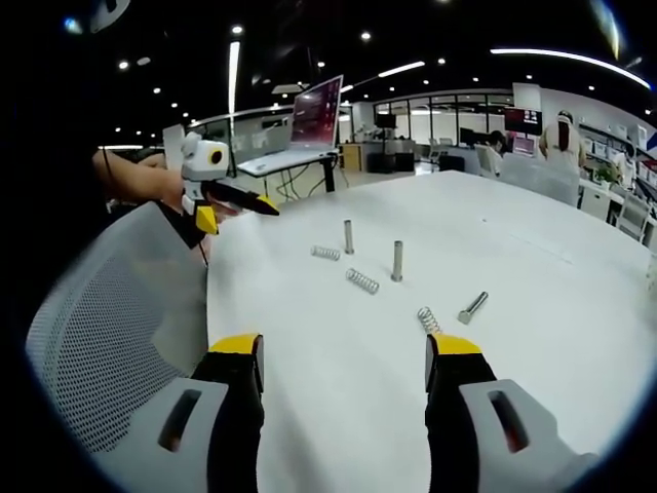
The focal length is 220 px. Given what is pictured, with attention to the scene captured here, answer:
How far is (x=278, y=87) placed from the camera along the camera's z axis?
4147mm

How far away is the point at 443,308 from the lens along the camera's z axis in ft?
0.776

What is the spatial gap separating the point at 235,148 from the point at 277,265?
592.0 cm

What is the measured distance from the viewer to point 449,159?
14.360 ft

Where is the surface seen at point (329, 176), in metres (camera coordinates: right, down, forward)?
(-0.035, -0.269, 0.843)

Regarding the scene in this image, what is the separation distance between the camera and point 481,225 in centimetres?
43.8

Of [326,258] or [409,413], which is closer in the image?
[409,413]

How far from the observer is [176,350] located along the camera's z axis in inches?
7.20

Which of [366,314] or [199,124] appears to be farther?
[199,124]

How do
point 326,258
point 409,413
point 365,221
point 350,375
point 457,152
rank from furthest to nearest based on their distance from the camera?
point 457,152 > point 365,221 > point 326,258 > point 350,375 > point 409,413

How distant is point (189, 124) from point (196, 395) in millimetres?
6533

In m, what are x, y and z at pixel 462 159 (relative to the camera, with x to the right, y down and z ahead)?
(2.844, -1.913, 4.135)

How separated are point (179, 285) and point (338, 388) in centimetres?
27.3

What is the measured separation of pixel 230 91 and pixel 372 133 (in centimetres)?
384.6

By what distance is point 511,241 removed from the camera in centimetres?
35.5

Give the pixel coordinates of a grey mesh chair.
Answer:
(113, 329)

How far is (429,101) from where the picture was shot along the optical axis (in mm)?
4745

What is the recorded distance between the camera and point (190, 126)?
4.134 m
